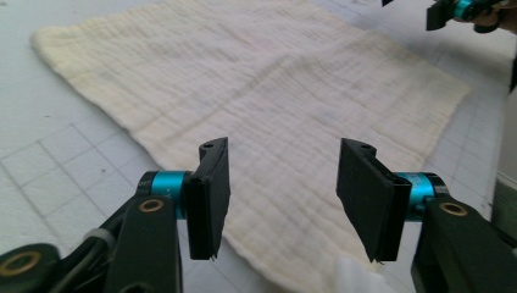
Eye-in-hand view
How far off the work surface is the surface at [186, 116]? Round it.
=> Its height is 0 in.
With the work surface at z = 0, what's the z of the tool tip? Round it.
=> The drop is 2 in.
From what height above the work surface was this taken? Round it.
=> The camera is at 5 in.
